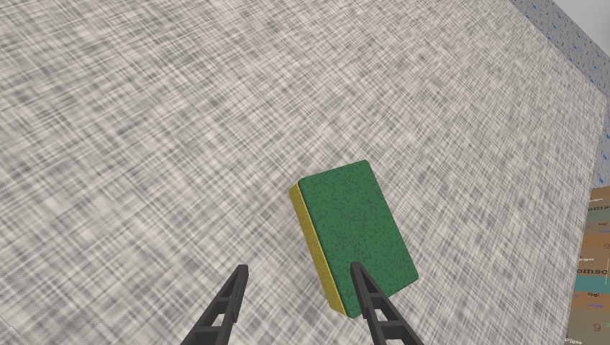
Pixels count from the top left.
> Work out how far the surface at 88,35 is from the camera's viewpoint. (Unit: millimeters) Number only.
217
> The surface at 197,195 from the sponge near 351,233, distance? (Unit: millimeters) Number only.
131
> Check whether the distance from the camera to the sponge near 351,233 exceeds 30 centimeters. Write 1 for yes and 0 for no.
0
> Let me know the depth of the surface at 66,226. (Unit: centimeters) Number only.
17.0
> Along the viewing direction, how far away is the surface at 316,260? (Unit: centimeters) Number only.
20.5
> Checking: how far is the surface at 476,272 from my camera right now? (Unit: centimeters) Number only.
26.8
